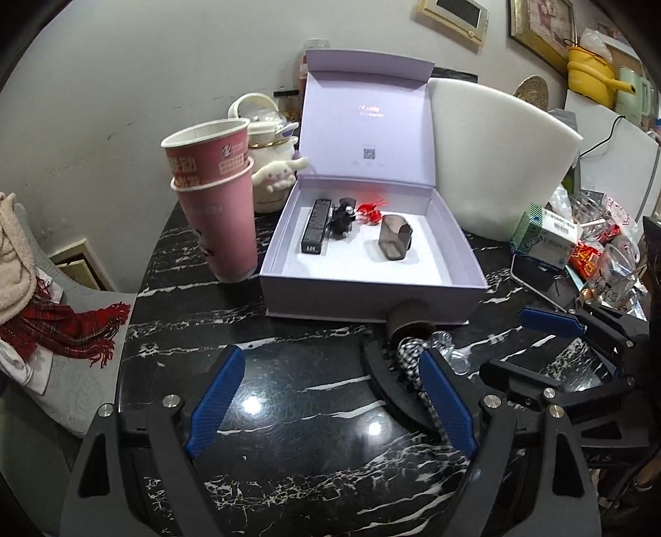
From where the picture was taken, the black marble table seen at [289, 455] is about 0.16 m away.
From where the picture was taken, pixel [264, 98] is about 0.32 m away.
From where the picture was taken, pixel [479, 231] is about 0.37 m away.
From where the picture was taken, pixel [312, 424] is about 0.18 m away.
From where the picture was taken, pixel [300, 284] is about 0.23 m away.
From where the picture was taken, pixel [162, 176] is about 0.51 m away.
